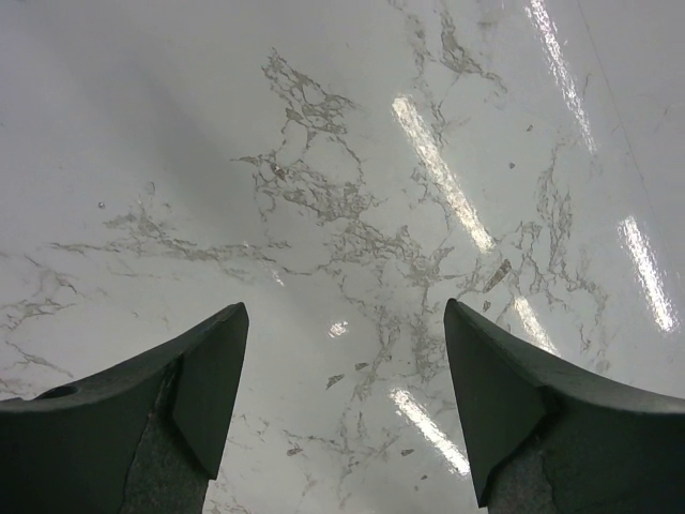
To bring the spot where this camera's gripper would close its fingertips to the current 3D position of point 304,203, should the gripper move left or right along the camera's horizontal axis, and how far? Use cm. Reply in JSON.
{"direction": "left", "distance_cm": 2.2}

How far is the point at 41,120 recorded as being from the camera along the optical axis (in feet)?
0.622

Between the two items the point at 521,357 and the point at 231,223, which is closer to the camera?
the point at 521,357

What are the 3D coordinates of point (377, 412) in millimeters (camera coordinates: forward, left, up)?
(292, -20, -108)

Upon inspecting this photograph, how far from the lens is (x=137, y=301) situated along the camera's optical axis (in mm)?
229

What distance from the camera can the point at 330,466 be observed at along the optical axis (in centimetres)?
30.1

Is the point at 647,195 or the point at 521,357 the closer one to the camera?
the point at 521,357

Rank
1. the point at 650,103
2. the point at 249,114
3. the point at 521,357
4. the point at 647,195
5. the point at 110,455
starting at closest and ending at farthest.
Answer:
the point at 110,455 < the point at 521,357 < the point at 249,114 < the point at 650,103 < the point at 647,195

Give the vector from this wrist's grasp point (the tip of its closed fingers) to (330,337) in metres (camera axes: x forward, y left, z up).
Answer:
(0.113, 0.010, -0.031)

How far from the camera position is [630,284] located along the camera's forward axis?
300mm

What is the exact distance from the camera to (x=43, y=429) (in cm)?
5.0

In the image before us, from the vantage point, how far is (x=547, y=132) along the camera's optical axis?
24.4 cm

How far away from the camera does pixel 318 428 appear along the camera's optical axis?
28.7 cm

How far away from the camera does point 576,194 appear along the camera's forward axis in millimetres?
263

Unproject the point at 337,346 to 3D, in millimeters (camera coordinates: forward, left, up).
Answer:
(266, 7, -56)

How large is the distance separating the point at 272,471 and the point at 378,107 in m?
0.249

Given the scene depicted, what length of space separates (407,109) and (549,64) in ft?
0.279

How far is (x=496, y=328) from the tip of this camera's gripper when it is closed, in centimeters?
5.6

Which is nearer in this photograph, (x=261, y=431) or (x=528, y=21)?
(x=528, y=21)

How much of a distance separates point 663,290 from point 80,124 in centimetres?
38.6

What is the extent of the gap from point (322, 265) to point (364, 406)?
0.362 ft

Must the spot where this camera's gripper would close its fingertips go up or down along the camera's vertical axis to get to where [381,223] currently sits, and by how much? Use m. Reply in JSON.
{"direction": "up", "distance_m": 0.039}

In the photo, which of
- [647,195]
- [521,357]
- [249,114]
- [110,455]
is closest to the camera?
[110,455]

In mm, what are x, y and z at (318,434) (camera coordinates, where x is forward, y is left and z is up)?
(288, 21, -121)

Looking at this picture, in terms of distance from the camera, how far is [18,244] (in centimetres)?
20.6

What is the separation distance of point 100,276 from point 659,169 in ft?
1.128

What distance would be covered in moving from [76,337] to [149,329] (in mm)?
38
